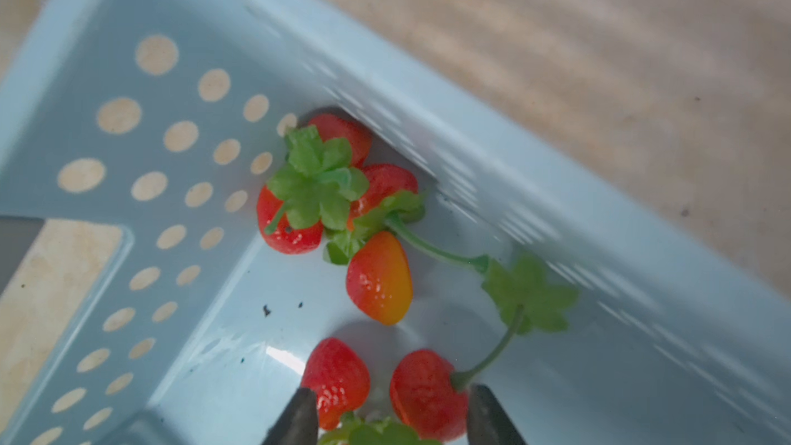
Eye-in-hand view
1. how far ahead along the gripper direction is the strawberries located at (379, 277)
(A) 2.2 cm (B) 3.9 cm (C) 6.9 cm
A
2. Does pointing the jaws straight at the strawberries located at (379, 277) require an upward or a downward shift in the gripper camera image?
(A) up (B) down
A
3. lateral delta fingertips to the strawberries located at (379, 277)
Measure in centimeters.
left by 0.5 cm
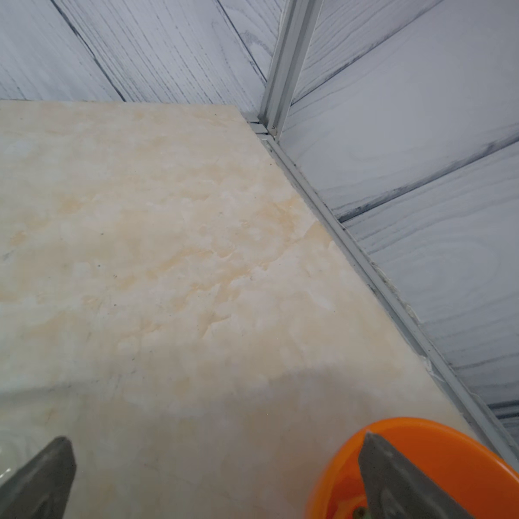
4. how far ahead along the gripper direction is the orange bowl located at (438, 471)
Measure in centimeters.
1.5 cm
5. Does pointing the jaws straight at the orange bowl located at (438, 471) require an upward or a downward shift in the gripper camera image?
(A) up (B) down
B
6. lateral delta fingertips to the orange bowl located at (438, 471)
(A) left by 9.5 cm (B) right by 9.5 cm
B
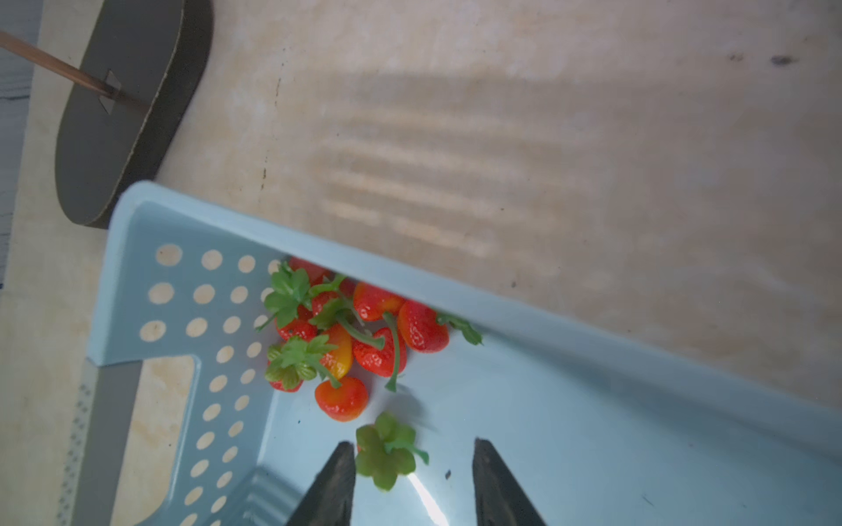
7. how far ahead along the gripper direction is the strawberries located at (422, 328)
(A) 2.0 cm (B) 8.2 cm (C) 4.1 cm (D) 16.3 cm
C
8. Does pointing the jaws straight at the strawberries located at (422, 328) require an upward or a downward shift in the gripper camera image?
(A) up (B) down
A
